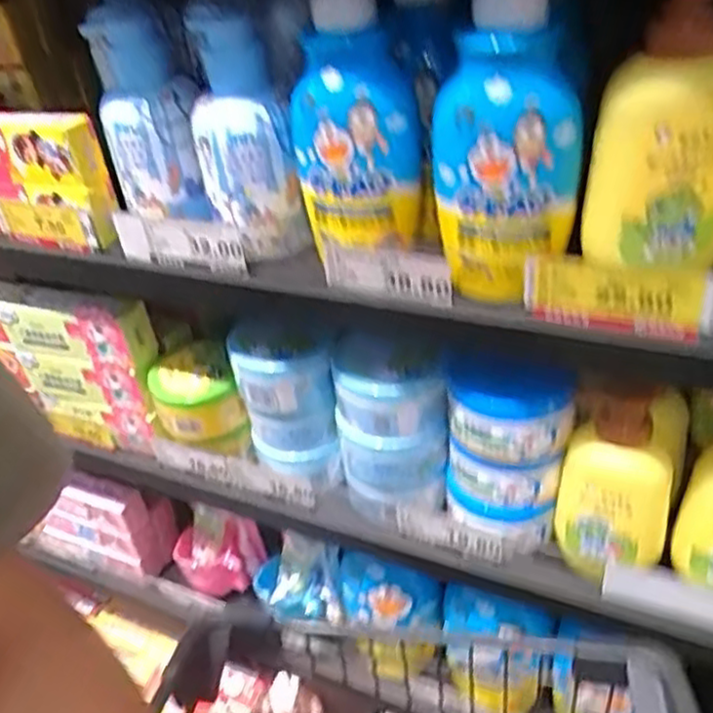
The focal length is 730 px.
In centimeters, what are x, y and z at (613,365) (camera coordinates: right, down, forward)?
(15.4, 0.6, 45.0)

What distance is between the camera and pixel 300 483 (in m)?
0.66

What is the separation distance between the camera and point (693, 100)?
0.38 metres

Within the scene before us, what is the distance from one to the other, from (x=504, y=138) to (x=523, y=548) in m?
0.34

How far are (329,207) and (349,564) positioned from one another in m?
0.39

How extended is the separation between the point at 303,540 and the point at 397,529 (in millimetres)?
202

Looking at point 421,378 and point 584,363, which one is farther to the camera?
point 421,378

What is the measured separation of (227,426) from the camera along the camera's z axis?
687 millimetres

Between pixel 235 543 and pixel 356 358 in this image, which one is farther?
pixel 235 543

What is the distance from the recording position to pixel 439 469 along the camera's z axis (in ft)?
2.05

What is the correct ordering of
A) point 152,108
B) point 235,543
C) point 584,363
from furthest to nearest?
1. point 235,543
2. point 152,108
3. point 584,363

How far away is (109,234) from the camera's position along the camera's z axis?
0.57 meters

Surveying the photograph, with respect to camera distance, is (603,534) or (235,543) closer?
(603,534)

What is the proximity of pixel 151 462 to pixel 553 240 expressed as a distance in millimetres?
483

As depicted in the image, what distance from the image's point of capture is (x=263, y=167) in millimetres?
490

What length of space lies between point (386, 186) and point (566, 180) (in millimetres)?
108

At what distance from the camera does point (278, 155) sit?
492 millimetres

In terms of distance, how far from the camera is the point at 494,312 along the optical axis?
0.46 meters

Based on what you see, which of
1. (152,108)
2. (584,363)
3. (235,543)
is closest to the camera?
(584,363)

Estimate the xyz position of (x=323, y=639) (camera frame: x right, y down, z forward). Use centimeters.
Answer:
(-3.8, 32.5, 83.1)

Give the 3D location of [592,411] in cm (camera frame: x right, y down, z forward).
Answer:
(16.1, 3.8, 51.1)

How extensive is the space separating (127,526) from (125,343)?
315 millimetres

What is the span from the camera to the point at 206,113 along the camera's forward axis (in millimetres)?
490
